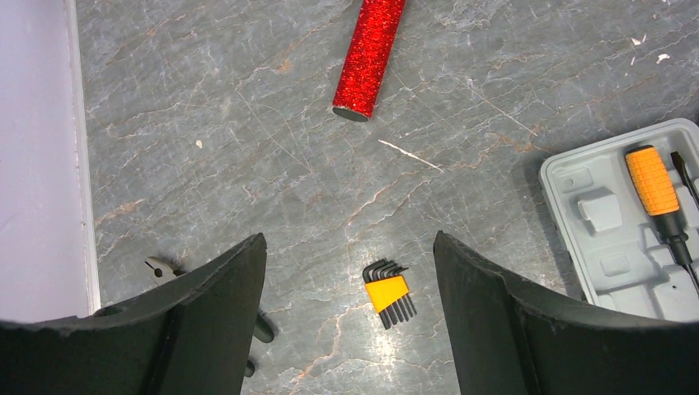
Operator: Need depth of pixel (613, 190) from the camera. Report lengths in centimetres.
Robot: 30.0 centimetres
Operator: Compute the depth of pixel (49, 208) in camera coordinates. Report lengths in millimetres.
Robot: 429 millimetres
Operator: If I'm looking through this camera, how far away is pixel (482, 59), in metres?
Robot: 0.338 metres
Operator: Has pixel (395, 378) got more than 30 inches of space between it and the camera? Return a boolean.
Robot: false
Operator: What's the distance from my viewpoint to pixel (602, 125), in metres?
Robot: 0.311 metres
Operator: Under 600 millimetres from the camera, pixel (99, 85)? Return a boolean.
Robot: true
